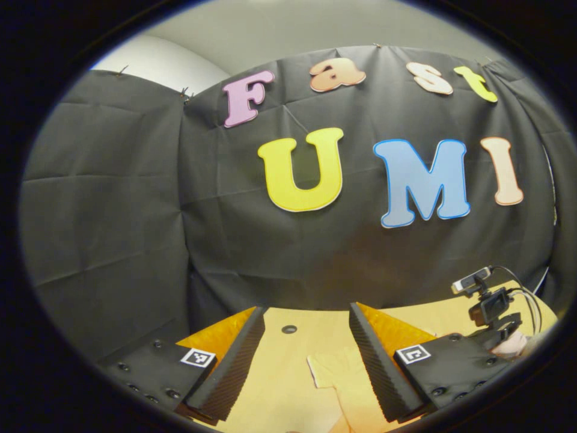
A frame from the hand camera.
- What's the distance from my viewpoint to the spot at pixel [423, 200] in inches? Round it. Don't use digits.
- Twenty-three inches
- For this image, is the camera closer to the spot at pixel [455, 211] or not, when compared with the spot at pixel [207, 226]?
- Yep
- Please report the distance between the lens and the spot at pixel [333, 357]. Give it in inches. Round it. Don't use digits.
- Seventeen inches
- how far away is the spot at pixel [329, 237] from the camera in this shot
Give it in inches. Round it. Don't use digits.
- Twenty-eight inches
